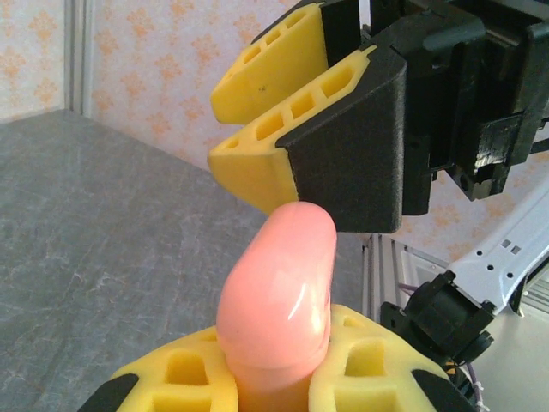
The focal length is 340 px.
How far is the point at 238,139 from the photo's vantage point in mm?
112

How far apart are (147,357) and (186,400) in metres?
0.017

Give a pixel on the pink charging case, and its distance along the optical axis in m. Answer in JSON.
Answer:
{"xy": [279, 287], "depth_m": 0.063}

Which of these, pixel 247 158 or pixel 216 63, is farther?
pixel 216 63

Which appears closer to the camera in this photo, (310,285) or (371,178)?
(310,285)

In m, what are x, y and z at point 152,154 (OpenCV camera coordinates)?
(-0.243, -0.107, 0.693)

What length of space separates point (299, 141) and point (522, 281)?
72.6cm

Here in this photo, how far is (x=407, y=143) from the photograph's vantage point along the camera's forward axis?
107 millimetres

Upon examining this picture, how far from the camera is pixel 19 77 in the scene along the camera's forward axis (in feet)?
2.051

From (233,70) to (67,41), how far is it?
0.717m

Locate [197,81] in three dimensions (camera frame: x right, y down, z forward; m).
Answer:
(-0.148, -0.254, 0.685)

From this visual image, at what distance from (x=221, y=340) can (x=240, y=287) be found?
0.034 feet

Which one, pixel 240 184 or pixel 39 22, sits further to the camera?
pixel 39 22

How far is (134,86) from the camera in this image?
0.725 m

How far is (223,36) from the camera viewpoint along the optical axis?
0.633m

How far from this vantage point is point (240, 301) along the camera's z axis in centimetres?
6.3

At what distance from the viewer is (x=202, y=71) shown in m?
0.673

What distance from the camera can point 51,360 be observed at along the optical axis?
31.8 centimetres
